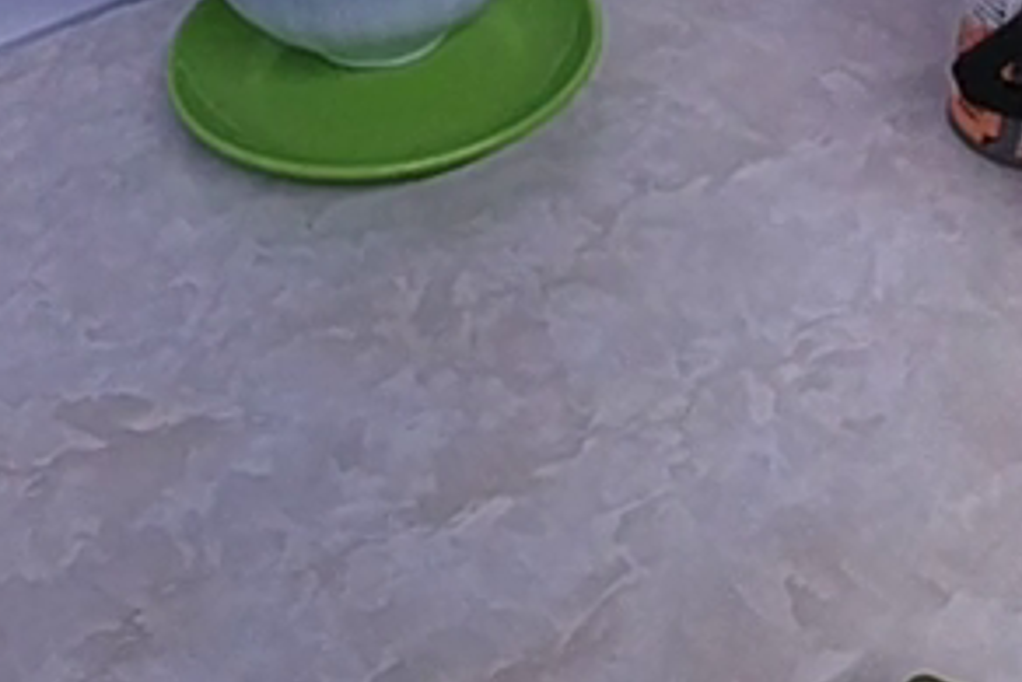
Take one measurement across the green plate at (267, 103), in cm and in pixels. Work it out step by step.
Physical size ≈ 14.3 cm
Edge pixels: (175, 105), (601, 45)
Size in the image = √((601 − 175)² + (105 − 45)²) = 430 px
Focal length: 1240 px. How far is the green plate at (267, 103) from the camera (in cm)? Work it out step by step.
Depth = focal length × physical size ÷ size in the image = 1240 × 14.3 ÷ 430 = 41.2 cm
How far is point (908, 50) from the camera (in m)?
0.43
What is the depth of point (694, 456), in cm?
30.6
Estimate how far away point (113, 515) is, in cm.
30.2
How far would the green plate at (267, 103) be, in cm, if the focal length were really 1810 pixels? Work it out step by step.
Depth = focal length × physical size ÷ size in the image = 1810 × 14.3 ÷ 430 = 60.2 cm
